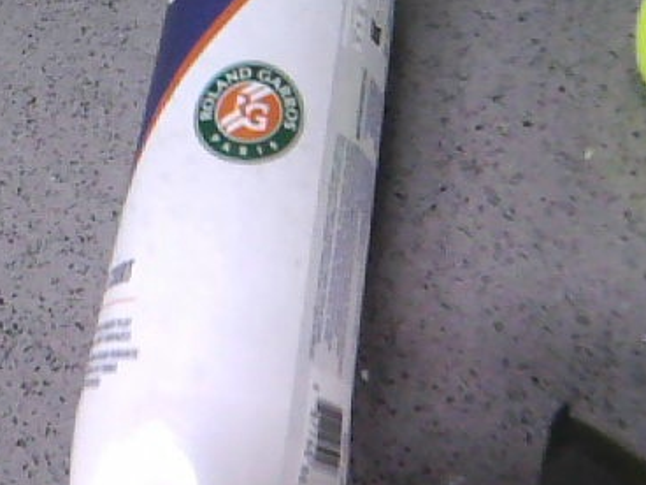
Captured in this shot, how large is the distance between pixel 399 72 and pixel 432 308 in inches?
3.48

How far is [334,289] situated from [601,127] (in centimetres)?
12.6

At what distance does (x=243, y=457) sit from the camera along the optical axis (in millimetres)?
189

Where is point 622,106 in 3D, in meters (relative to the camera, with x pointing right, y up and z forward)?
(0.097, 0.044, 0.291)

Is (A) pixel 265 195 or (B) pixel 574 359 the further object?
(B) pixel 574 359

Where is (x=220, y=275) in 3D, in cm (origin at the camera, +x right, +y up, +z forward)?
(-2.4, -0.8, 20.2)

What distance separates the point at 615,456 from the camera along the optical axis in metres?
0.105

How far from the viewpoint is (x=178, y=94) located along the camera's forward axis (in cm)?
22.5

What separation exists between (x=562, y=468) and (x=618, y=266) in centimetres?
17.1

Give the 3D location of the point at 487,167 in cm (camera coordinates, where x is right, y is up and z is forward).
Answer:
(5.3, 2.4, 28.8)

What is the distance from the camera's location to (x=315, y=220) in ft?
0.698

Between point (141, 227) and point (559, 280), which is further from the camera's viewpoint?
point (559, 280)

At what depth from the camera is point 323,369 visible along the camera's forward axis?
20.2 centimetres

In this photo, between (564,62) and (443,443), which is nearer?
(443,443)

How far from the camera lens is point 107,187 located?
0.303m

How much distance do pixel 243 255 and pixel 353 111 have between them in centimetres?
5.3

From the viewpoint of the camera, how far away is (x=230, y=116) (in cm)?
21.7

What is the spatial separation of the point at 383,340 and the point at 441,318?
0.062 feet

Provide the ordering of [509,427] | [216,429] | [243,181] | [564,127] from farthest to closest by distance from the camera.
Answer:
[564,127] → [509,427] → [243,181] → [216,429]

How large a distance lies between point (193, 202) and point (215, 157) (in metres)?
0.013

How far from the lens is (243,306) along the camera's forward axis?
0.200 meters

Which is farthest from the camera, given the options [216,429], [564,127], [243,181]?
[564,127]

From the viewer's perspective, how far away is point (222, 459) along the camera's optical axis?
188 mm
